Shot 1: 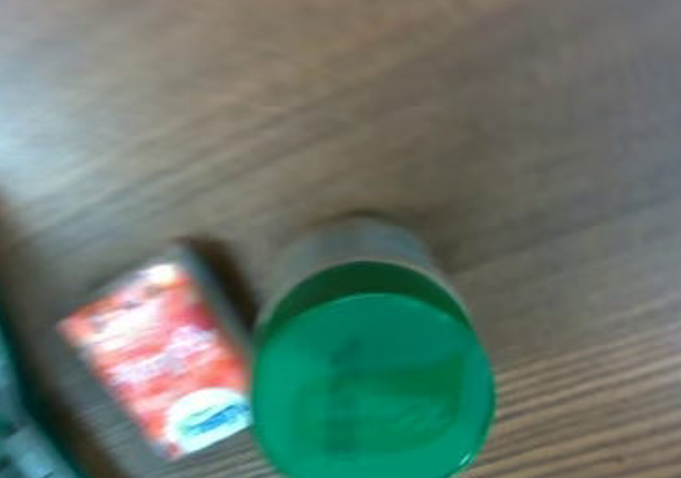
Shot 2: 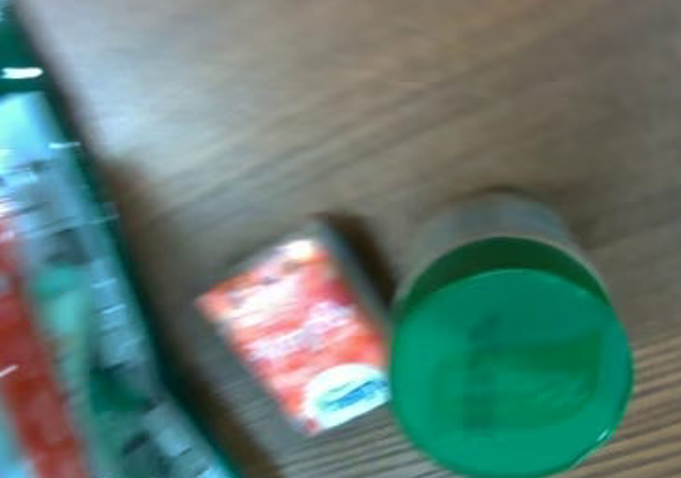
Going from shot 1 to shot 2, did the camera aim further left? yes
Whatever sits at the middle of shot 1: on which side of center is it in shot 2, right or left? right
